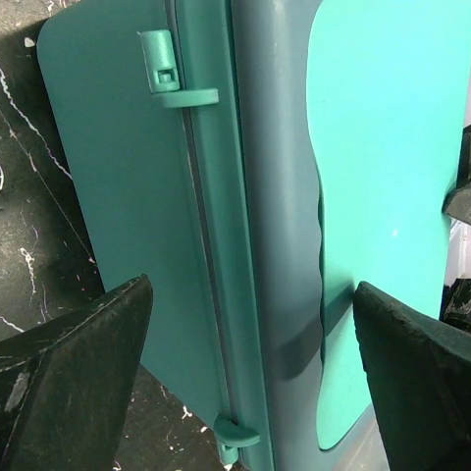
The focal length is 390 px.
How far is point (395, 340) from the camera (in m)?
0.101
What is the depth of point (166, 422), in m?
0.306
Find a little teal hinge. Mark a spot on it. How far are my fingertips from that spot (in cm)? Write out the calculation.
Where the fingertips would meet: pixel (249, 287), depth ≈ 14.9 cm
Little teal hinge: pixel (161, 68), depth ≈ 9.6 cm
Ahead = object depth − fingertip depth = 9.6 − 14.9 = -5.3 cm
Right of the fingertips ≈ -2.1 cm
Down from the fingertips ≈ -6.2 cm
Straight-line distance = √(ahead² + right² + down²) = √((-5.3)² + (-2.1)² + (-6.2)²) = 8.4 cm
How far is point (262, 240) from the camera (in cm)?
10.7
